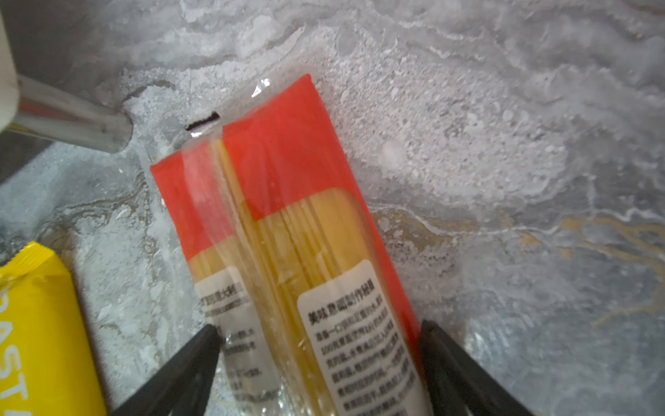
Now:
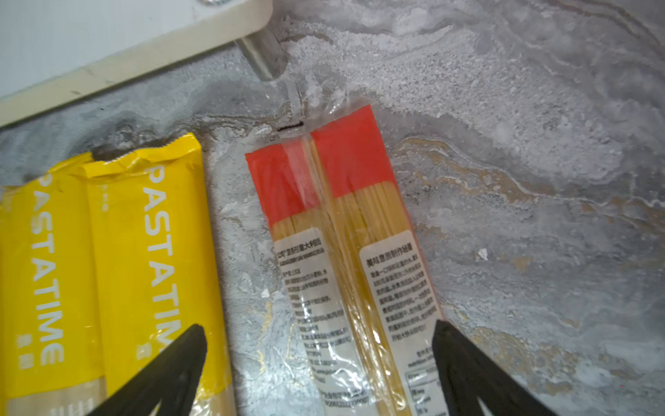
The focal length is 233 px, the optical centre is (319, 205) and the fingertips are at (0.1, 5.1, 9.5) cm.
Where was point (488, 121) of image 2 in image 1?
[370, 143]
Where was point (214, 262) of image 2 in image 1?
[95, 383]
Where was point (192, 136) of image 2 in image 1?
[38, 244]
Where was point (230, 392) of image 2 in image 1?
out of view
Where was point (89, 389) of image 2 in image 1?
out of view
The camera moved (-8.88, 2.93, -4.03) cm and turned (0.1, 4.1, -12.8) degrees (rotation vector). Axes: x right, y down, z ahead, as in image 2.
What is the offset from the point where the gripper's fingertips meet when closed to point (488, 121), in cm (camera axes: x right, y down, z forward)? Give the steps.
In image 1: (370, 143)
Lens distortion: small
Without the rotation = (370, 143) rotated by (-0.1, -4.1, 12.8) degrees = (365, 155)
Shift in x = 365 − 488 = -123 px
Pixels from centre = 365 − 319 = 46 px
Depth = (focal length × move right − pixels from centre × move ahead) ÷ shift = (233 × (-8.88) − 46 × (-4.03)) ÷ (-123) = (-2069.04 − (-185.38)) ÷ (-123) = -1883.66 ÷ (-123) = 15.3 cm
Right of the camera ≈ 11.2 cm
Down from the camera ≈ -5.2 cm
Offset = (right, down, depth) − fingertips = (11.2, -5.2, 15.3) − (0.1, 5.1, 9.5) = (11.1, -10.3, 5.8) cm
Would closing now pinch that exact spot? no
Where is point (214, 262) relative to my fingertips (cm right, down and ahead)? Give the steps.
In image 1: (95, 383)
Lens distortion: small
Without the rotation = (95, 383) rotated by (-0.1, -4.1, 12.8) degrees = (22, 338)
Shift in x = 22 − 214 = -192 px
Pixels from centre = 22 − 319 = -297 px
Depth = (focal length × move right − pixels from centre × move ahead) ÷ shift = (233 × (-8.88) − (-297) × (-4.03)) ÷ (-192) = (-2069.04 − 1196.91) ÷ (-192) = -3265.95 ÷ (-192) = 17.0 cm
Right of the camera ≈ -7.6 cm
Down from the camera ≈ 3.9 cm
Offset = (right, down, depth) − fingertips = (-7.6, 3.9, 17.0) − (0.1, 5.1, 9.5) = (-7.7, -1.2, 7.5) cm
Would closing now pinch that exact spot? no
